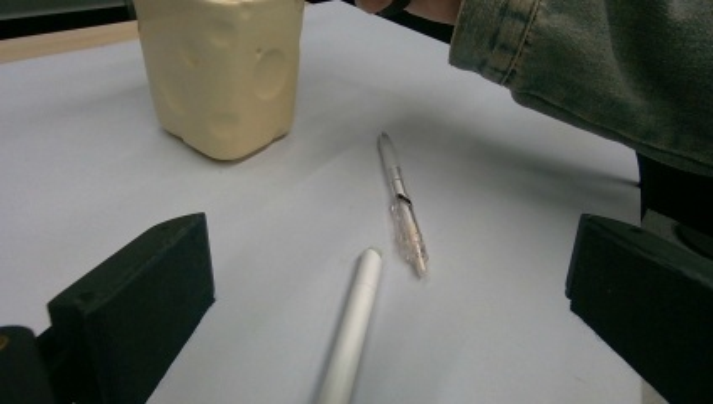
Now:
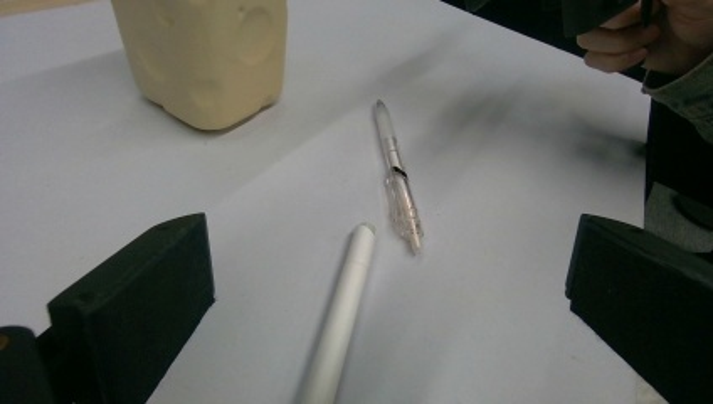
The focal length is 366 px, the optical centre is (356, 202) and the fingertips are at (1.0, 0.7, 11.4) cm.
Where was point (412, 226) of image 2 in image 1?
[417, 250]
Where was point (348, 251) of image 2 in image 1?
[357, 274]
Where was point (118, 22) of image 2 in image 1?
[147, 61]
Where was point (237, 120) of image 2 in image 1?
[251, 150]
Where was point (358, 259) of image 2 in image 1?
[366, 281]
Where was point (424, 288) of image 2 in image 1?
[430, 310]
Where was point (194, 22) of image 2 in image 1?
[216, 62]
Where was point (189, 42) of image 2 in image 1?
[210, 80]
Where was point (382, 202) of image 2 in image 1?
[388, 228]
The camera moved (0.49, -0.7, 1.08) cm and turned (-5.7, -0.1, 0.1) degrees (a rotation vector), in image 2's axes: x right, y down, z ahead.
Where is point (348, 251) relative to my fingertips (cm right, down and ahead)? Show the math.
Match in image 1: (357, 274)
Lens distortion: small
Corrected for the turn = (357, 274) rotated by (5.7, 0.1, -0.1) degrees = (358, 237)
Parallax in y = 237 - 251 = -14 px
Pixels from centre = 237 - 202 = 35 px
Depth = (focal length * move down - pixels from centre * move ahead) / parallax = (366 * (-0.7) - 35 * 1.08) / (-14) = (-256.2 - 37.8) / (-14) = -294 / (-14) = 21.0 cm
Right of the camera = (x - centre x) * depth / focal length = (348 - 356) * 21.0 / 366 = -0.5 cm
Down from the camera = (y - centre y) * depth / focal length = (251 - 202) * 21.0 / 366 = 2.8 cm
From the fingertips = (right, down, depth) - fingertips = (-0.5, 2.8, 21.0) - (1.0, 0.7, 11.4) = (-1.5, 2.1, 9.6) cm
If I closed now, would that point be between the fingertips? no
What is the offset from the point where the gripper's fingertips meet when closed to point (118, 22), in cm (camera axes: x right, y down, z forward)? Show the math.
Match in image 1: (147, 61)
Lens distortion: small
Corrected for the turn = (147, 61) rotated by (5.7, 0.1, -0.1) degrees = (138, 18)
Parallax in x = 138 - 118 = 20 px
Pixels from centre = 138 - 356 = -218 px
Depth = (focal length * move right - pixels from centre * move ahead) / parallax = (366 * 0.49 - (-218) * 1.08) / 20 = (179.34 - (-235.44)) / 20 = 414.78 / 20 = 20.7 cm
Right of the camera: about -13.6 cm
Down from the camera: about -10.3 cm
From the fingertips = (right, down, depth) - fingertips = (-13.6, -10.3, 20.7) - (1.0, 0.7, 11.4) = (-14.6, -11.0, 9.3) cm
If I closed now, would that point be between the fingertips? no
